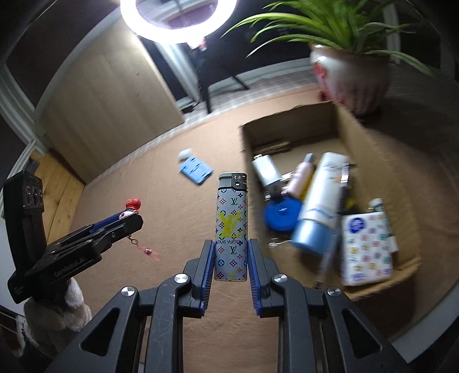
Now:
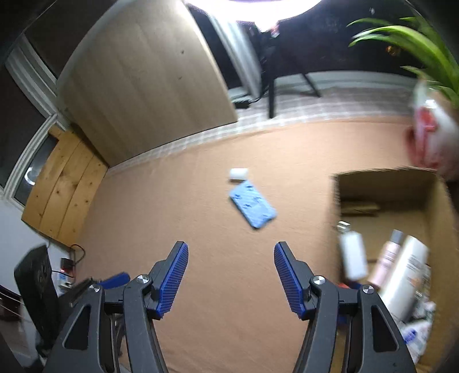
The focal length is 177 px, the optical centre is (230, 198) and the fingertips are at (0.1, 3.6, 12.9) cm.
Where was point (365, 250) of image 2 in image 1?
[278, 169]
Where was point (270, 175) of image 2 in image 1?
[209, 149]
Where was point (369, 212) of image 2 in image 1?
[283, 148]
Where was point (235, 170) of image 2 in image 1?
[183, 151]
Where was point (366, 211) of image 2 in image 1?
[279, 148]
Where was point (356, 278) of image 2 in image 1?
[272, 185]
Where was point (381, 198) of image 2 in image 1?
[294, 138]
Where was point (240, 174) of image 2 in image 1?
[186, 153]
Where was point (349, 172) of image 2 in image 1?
[251, 121]
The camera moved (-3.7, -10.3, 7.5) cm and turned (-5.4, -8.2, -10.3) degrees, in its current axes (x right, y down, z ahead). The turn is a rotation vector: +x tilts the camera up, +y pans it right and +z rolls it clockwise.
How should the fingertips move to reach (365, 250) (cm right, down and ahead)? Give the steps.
Match in image 1: (278, 169)
Lens distortion: too large to triangulate
Depth by eye ≈ 16.1 cm
Right of the camera ≈ 16.2 cm
Down from the camera ≈ 6.2 cm
Offset = (right, down, depth) − fingertips = (16.2, 6.2, 16.1) − (0.1, 3.6, 12.9) = (16.1, 2.6, 3.2) cm
Between the fingers? no
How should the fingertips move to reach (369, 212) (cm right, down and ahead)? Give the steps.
Match in image 1: (283, 148)
Lens distortion: too large to triangulate
Depth by eye ≈ 17.7 cm
Right of the camera ≈ 18.1 cm
Down from the camera ≈ 1.7 cm
Offset = (right, down, depth) − fingertips = (18.1, 1.7, 17.7) − (0.1, 3.6, 12.9) = (18.0, -1.9, 4.8) cm
Between the fingers? no
